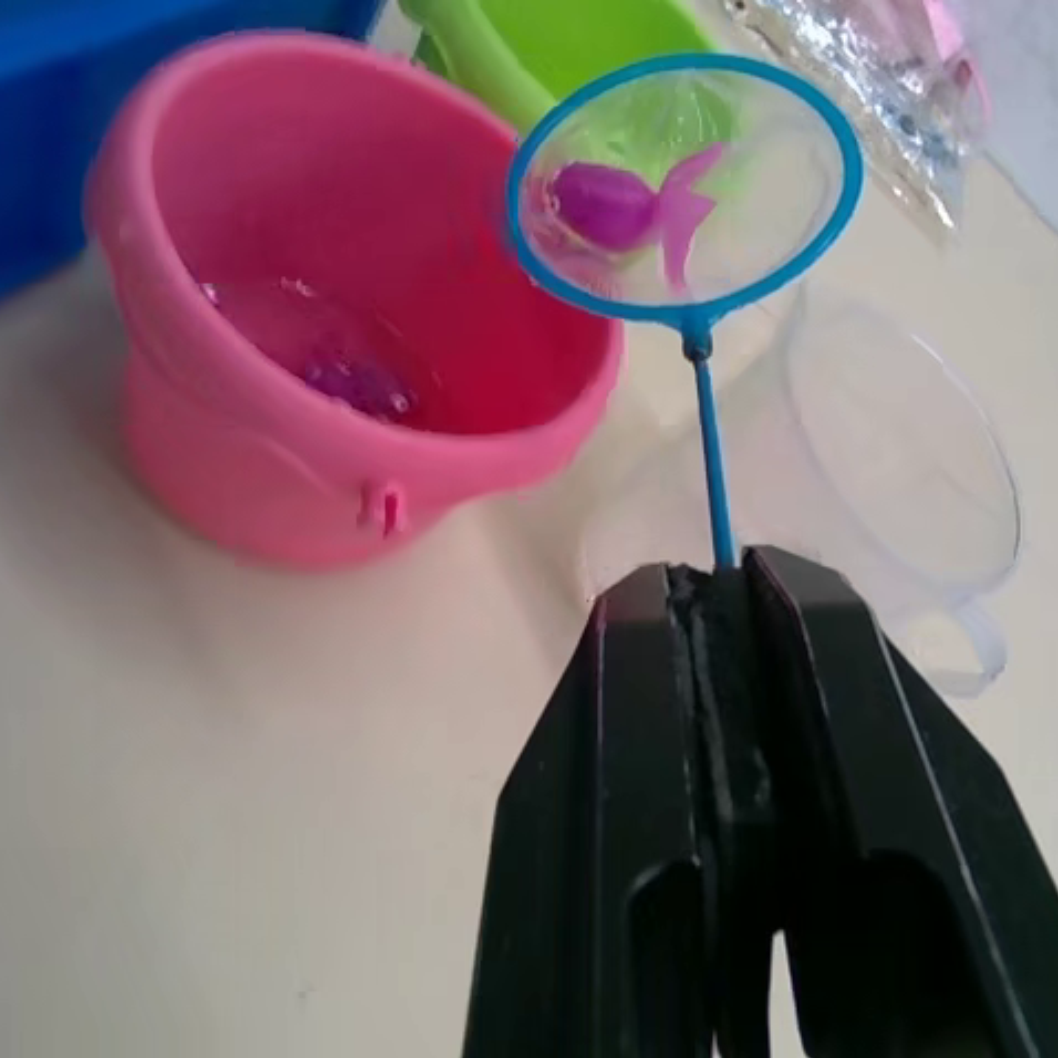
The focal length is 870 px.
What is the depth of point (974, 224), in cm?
58.3
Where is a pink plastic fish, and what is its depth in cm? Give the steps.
Location: (607, 204)
Opposite edges: (567, 165), (705, 218)
Size in pixels = sqrt((705 - 567)^2 + (218 - 165)^2) = 148 px
True size ≈ 3.3 cm
Depth = focal length * true size / size in pixels = 870 * 3.3 / 148 = 19.4 cm
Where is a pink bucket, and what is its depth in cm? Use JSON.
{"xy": [284, 164], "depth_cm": 20.3}
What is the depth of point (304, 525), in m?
0.196
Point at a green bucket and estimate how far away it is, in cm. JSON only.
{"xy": [474, 34], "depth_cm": 24.1}
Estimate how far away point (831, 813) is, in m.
0.059
